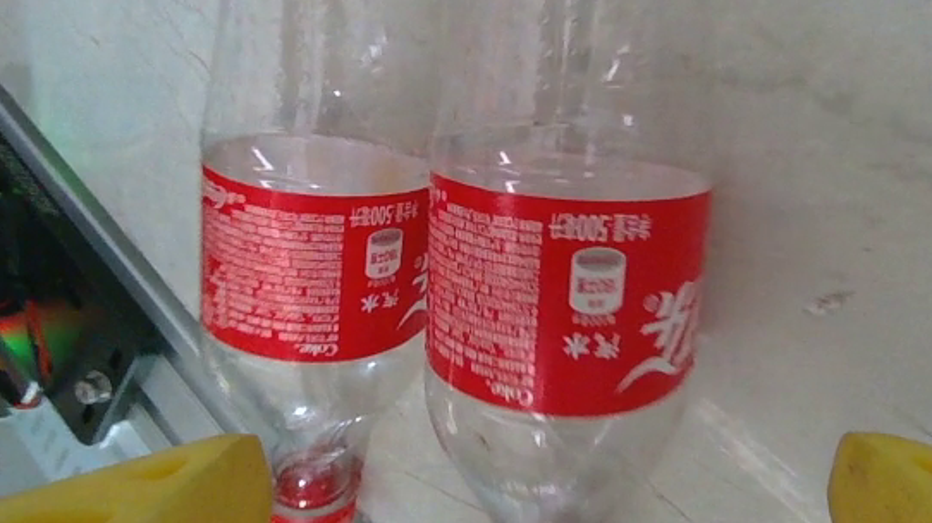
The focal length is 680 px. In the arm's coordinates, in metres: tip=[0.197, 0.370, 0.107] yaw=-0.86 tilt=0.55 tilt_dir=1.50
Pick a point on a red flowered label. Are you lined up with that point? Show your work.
Red flowered label: at (312, 277)
Where the gripper would land: (643, 371)
Error right in the image ≈ -0.081 m
Error up in the image ≈ 0.014 m
Image right, in the arm's axes = (cos(yaw), sin(yaw)) = (cos(-0.86), sin(-0.86)) = (0.652, -0.758)
Image up, in the arm's axes = (-sin(yaw), cos(yaw)) = (0.758, 0.652)
Move = error right × image right + error up × image up = -0.081 × (0.652, -0.758) + 0.014 × (0.758, 0.652) = (-0.042, 0.071) m
New position = tip + move = (0.197, 0.370) + (-0.042, 0.071) = (0.155, 0.441) m
Distance to move = √((-0.042)² + 0.071²) = 0.082 m
Lined up (within 0.02 m)? 0.082 ≥ 0.02, so no
